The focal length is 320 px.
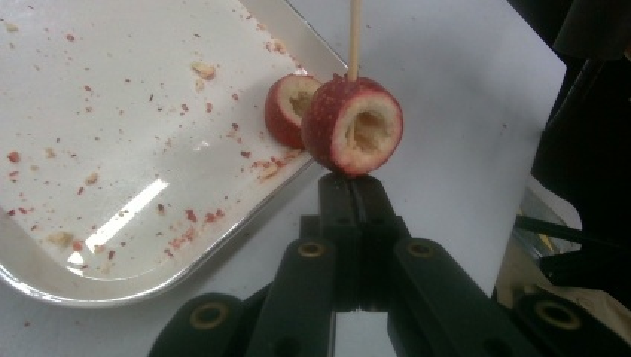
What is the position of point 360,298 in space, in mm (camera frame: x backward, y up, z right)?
(-78, -29, 11)

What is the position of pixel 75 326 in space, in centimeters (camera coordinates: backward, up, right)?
(-9.1, -4.2, -6.9)

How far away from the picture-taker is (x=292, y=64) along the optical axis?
17.1 centimetres

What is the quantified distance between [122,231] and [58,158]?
1.24 inches

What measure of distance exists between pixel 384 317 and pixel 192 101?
11.9 centimetres

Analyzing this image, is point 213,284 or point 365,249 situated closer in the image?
point 365,249

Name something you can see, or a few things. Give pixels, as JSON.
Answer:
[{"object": "skewer", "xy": [354, 37]}, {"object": "white tray", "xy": [112, 293]}]

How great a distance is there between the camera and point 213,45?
0.151m

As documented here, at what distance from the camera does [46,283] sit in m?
0.082

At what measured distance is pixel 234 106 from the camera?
143 millimetres

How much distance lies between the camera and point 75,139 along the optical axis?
10.8 centimetres

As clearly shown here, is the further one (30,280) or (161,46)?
(161,46)

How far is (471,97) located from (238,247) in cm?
21.4

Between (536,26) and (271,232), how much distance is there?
16.95 inches

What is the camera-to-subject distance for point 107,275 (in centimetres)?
9.7

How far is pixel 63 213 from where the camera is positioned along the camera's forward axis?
9.8 cm

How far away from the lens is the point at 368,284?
0.258 ft

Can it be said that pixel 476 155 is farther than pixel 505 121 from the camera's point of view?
No
